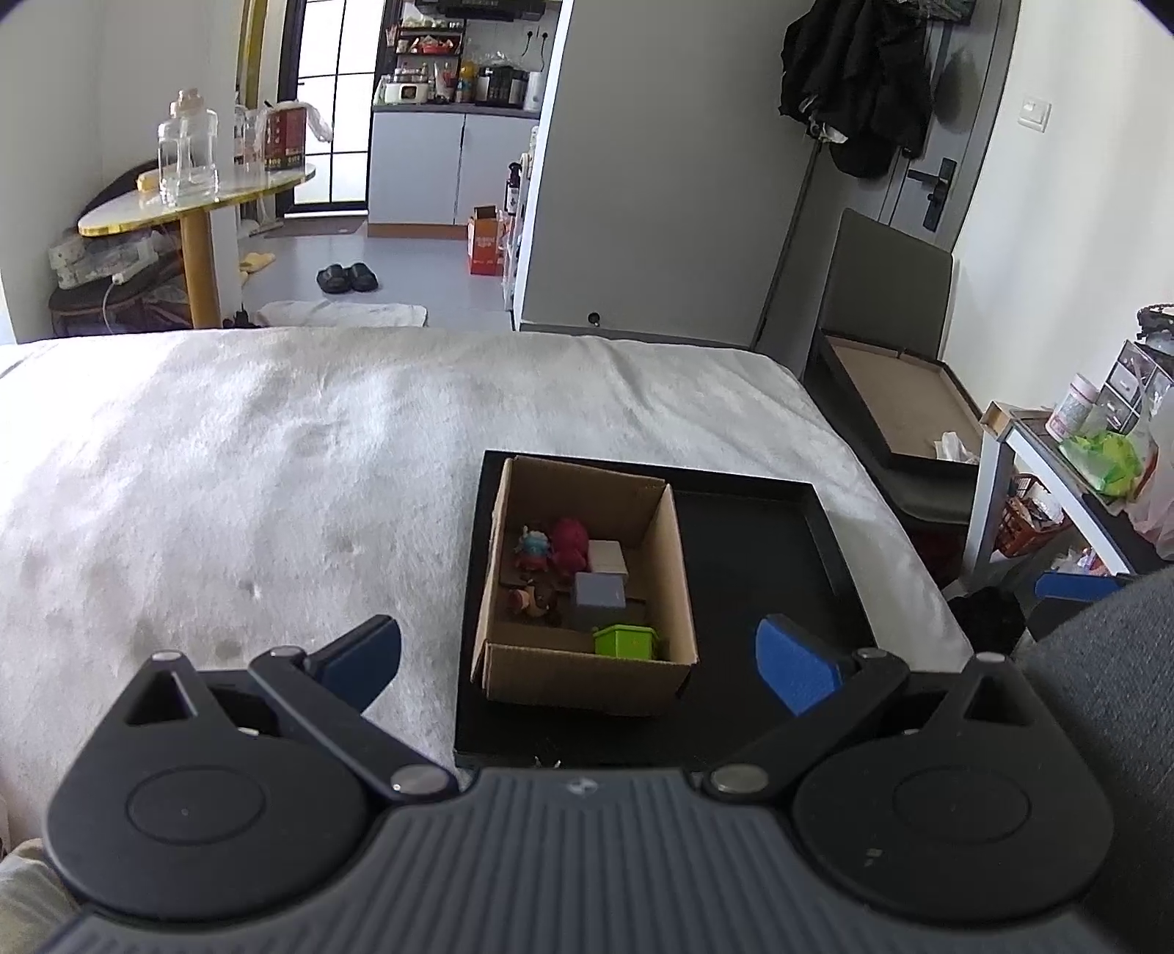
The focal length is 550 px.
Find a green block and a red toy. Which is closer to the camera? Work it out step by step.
Green block: pixel (626, 641), depth ≈ 41.1 cm
Red toy: pixel (570, 545), depth ≈ 49.8 cm
Compare the depths: 41.1 < 49.8
Closer to the camera: green block
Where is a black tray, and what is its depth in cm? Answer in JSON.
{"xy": [763, 558], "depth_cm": 58.7}
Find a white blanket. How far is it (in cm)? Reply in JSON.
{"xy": [257, 470], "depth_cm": 55.7}
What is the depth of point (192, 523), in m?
0.482
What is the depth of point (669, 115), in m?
1.395
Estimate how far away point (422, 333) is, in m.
0.870
